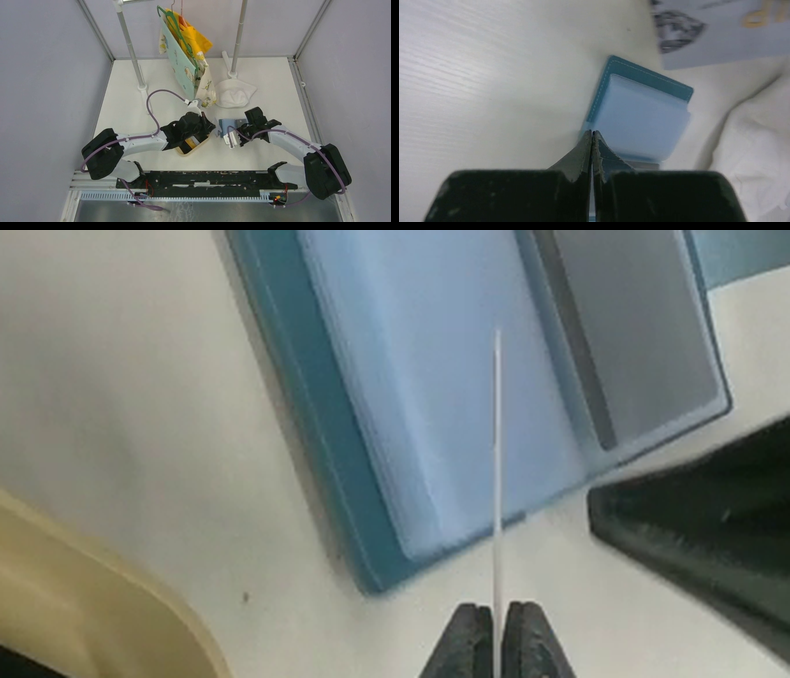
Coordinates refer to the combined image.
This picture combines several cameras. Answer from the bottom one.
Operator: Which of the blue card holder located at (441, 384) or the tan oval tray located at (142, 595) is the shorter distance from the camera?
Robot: The tan oval tray, by the look of it.
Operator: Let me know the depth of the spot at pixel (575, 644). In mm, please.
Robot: That's 290 mm.
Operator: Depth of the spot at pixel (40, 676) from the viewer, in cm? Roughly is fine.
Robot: That's 20 cm.
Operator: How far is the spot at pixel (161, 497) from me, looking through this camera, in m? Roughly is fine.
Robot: It's about 0.23 m away.
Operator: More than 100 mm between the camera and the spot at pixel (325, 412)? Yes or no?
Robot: yes
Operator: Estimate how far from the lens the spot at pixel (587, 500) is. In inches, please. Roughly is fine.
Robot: About 10 in from the camera.
